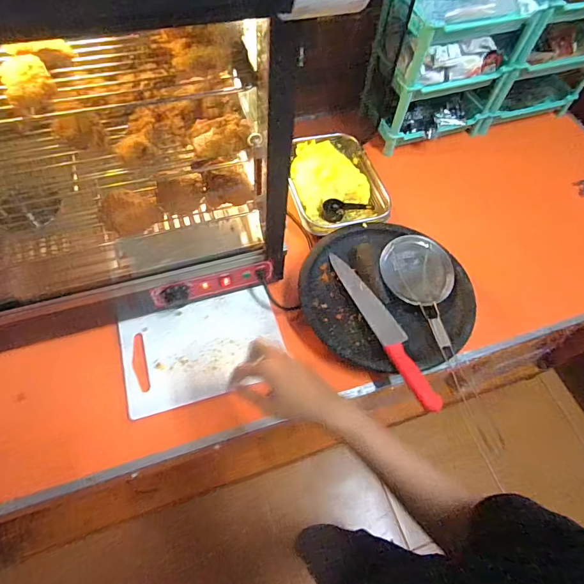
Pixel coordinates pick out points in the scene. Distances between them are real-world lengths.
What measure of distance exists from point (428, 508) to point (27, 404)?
0.69 m

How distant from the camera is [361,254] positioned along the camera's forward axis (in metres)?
0.83

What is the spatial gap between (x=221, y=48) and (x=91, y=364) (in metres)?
0.60

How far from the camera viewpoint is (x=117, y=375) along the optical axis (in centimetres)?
77.5

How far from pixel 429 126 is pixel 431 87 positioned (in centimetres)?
15.9

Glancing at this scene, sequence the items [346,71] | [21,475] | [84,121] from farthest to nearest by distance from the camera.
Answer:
[346,71] > [21,475] > [84,121]

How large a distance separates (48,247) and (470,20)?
943mm

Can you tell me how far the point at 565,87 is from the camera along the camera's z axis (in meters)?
1.13

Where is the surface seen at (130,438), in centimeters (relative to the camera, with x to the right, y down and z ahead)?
(-31.1, 28.0, 75.8)

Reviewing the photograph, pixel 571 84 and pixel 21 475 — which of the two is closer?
pixel 21 475

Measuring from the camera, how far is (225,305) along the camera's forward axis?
0.81m

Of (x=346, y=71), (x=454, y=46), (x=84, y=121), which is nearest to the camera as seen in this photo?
(x=84, y=121)

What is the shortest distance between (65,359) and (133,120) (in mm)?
458

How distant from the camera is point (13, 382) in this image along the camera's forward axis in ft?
2.33

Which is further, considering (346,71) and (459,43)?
(346,71)

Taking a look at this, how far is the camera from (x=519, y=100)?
3.931ft

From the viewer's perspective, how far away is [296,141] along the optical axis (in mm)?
1018

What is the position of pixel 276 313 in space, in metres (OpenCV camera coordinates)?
(-0.032, 0.044, 0.814)

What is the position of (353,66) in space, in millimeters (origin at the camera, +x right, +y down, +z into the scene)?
(161, -589, 1033)

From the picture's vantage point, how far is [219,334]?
78.2cm

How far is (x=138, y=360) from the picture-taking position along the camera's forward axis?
74.6cm

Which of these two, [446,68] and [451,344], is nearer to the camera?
[451,344]

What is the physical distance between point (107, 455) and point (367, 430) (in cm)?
54.1
